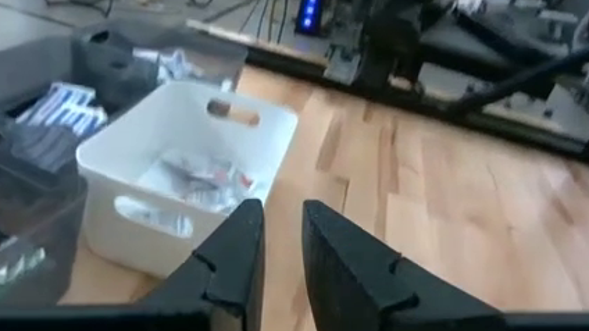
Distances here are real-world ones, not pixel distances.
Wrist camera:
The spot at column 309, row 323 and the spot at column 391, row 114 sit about 14 inches from each other.
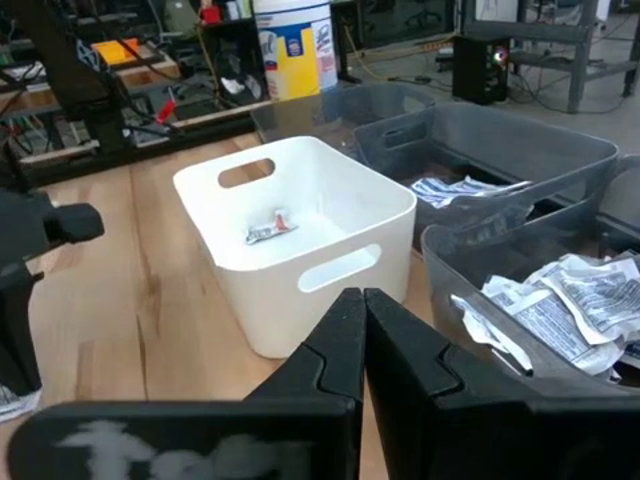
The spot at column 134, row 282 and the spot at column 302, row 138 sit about 8 inches from each other.
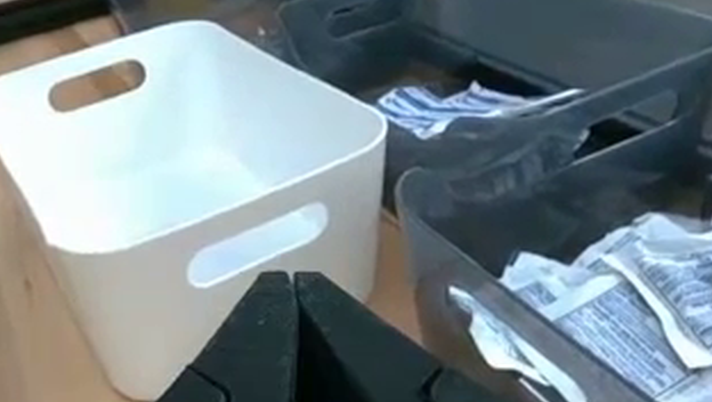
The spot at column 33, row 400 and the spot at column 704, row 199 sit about 12 inches from each other.
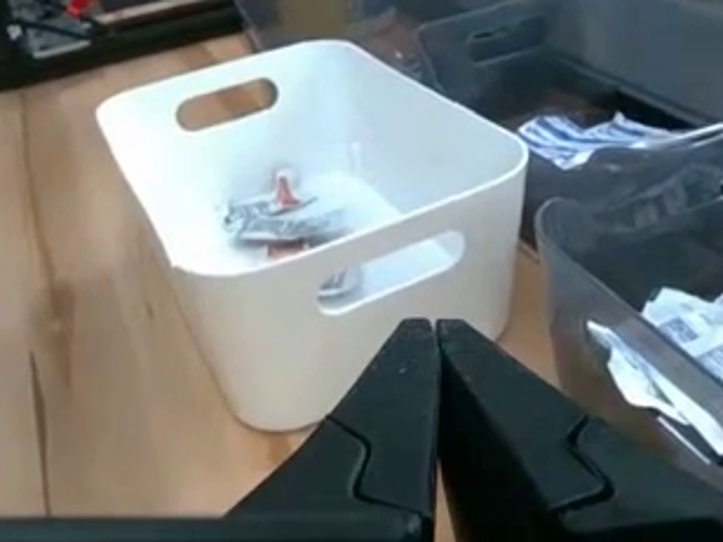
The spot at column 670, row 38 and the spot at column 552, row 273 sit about 10 inches from each other.
